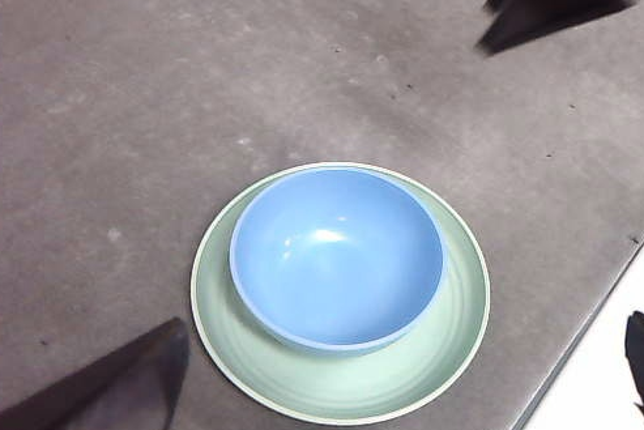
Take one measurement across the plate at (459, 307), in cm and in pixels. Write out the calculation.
Real span ≈ 18.2 cm
Edge pixels: (339, 162), (339, 425)
Apparent span = 425 - 162 = 263 px
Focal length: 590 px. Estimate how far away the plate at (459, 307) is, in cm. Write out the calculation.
Depth = focal length · real span / apparent span = 590 · 18.2 / 263 = 40.8 cm
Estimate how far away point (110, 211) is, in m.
0.43
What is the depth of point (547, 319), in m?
0.44
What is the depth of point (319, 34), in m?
0.60
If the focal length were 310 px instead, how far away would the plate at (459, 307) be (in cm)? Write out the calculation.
Depth = focal length · real span / apparent span = 310 · 18.2 / 263 = 21.5 cm
